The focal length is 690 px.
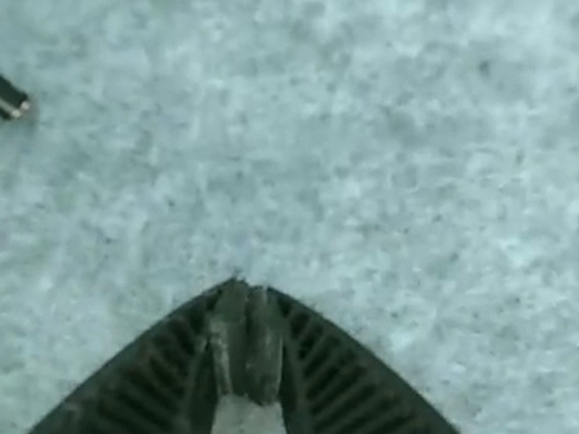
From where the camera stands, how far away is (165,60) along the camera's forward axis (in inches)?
6.07

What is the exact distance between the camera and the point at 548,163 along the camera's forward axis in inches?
6.24

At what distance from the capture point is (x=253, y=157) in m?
0.159

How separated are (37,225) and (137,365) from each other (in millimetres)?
68

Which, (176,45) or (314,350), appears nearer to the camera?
(314,350)

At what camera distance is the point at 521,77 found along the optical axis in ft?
0.507

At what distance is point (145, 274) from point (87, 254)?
0.047ft

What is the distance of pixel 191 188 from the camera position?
0.525 ft

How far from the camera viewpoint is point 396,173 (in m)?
0.159

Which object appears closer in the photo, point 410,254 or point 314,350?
point 314,350

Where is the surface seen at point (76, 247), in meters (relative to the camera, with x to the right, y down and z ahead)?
(-0.050, 0.007, 0.163)

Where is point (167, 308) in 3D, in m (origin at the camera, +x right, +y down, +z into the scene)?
(-0.028, 0.021, 0.158)

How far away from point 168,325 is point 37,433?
2.9 cm

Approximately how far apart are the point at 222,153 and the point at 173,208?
0.057 feet

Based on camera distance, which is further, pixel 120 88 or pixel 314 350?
pixel 120 88

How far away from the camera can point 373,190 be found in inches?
6.30

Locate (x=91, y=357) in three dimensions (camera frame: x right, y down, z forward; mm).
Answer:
(-47, 34, 169)

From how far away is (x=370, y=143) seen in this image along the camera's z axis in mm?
158

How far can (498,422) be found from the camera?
17.2 centimetres

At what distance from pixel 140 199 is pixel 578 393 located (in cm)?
11.5
